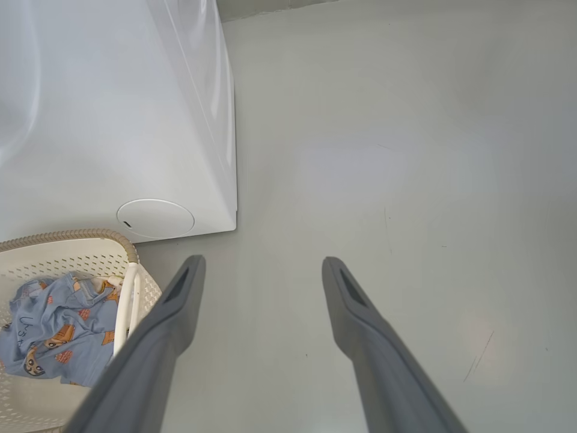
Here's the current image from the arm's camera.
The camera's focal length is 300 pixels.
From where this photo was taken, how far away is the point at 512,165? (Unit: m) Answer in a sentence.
The scene depth at the point at 512,165 is 0.505m.
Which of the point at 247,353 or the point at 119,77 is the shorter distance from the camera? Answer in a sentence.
Of the point at 247,353 and the point at 119,77, the shallower in depth is the point at 119,77.
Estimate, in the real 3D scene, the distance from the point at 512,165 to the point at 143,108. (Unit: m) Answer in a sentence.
The point at 143,108 lies at a distance from the point at 512,165 of about 0.544m.
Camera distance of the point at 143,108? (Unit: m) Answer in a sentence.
The distance from the camera to the point at 143,108 is 0.250m.
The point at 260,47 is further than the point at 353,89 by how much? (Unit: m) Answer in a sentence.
The difference in camera distance, the point at 260,47 minus the point at 353,89, is 0.115m.
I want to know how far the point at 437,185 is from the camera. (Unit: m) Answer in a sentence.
The distance from the camera to the point at 437,185 comes out to 0.493m.
